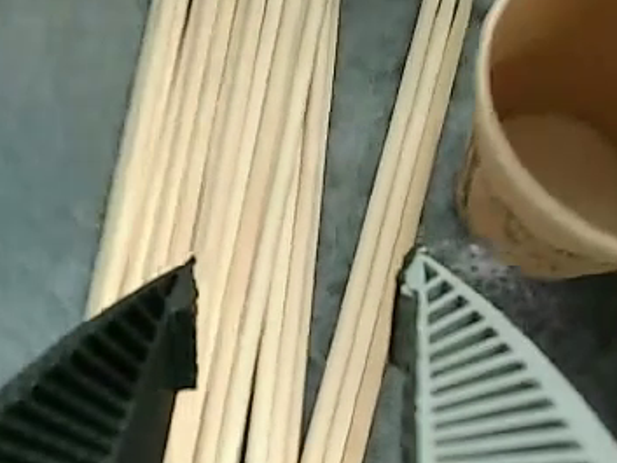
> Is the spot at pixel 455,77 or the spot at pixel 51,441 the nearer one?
spot at pixel 51,441
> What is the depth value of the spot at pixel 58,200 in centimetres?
23.8
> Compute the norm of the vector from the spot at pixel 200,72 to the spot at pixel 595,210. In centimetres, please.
12.9
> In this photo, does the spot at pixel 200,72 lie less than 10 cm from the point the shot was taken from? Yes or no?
No.
